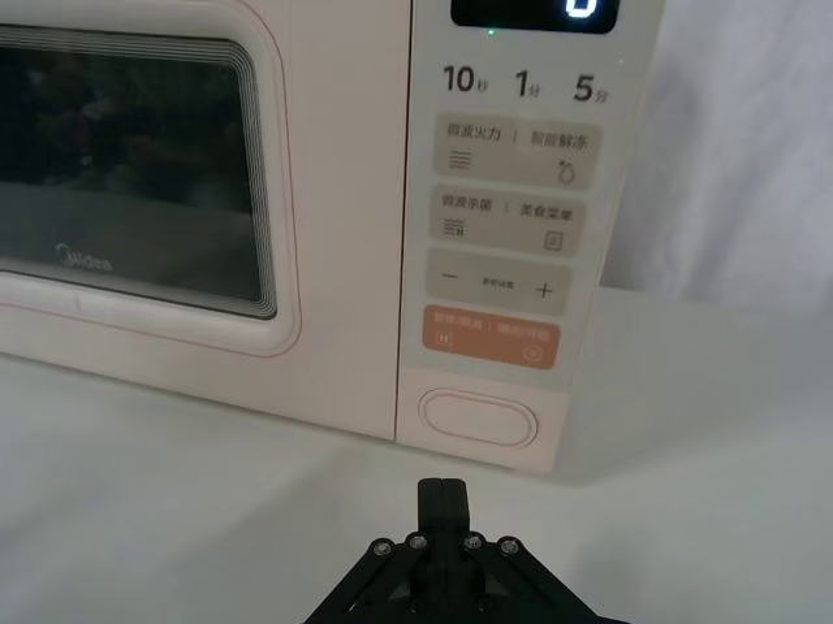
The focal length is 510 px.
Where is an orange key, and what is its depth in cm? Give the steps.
Position in the image: (491, 336)
Opposite edges: (423, 325), (558, 348)
Size in the image = √((558 - 423)² + (348 - 325)²) = 137 px
True size ≈ 5.9 cm
Distance = focal length · true size / size in the image = 510 · 5.9 / 137 = 22.0 cm
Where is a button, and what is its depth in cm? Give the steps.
Position in the image: (478, 419)
Opposite edges: (419, 406), (536, 429)
Size in the image = √((536 - 419)² + (429 - 406)²) = 119 px
True size ≈ 5.7 cm
Distance = focal length · true size / size in the image = 510 · 5.7 / 119 = 24.4 cm
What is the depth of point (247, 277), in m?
0.249
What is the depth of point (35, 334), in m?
0.302
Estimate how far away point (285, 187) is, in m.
0.216
